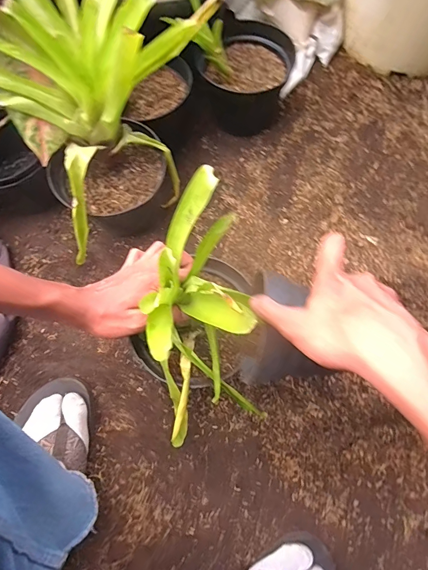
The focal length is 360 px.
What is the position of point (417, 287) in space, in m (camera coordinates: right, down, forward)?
(0.281, 0.004, 0.500)

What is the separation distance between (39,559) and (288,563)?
0.995 ft

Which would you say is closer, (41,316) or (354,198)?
(41,316)

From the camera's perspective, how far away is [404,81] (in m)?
0.770

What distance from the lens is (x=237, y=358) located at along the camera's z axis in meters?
0.491

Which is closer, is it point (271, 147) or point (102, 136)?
point (102, 136)

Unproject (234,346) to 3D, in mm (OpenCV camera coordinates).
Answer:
(28, 84, 496)

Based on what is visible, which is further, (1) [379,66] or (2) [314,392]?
(1) [379,66]

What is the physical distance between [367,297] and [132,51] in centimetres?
33.1

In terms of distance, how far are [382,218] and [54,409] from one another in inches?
24.79

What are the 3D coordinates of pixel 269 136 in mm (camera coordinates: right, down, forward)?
(111, -297, 725)

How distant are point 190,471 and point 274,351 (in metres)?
0.216

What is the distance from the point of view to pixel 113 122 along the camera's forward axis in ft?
1.570

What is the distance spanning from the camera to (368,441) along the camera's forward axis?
52.6cm

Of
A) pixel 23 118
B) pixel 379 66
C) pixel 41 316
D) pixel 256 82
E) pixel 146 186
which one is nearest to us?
pixel 41 316

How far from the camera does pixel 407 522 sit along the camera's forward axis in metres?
0.527

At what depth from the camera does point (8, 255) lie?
2.065 feet

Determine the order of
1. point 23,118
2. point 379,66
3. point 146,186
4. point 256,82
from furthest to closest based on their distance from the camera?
1. point 379,66
2. point 256,82
3. point 146,186
4. point 23,118

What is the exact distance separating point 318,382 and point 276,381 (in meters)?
0.065

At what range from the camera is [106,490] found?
0.524 m

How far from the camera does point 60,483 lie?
387mm

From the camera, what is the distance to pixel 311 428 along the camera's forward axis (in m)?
0.517

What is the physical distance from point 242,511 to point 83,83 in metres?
0.616
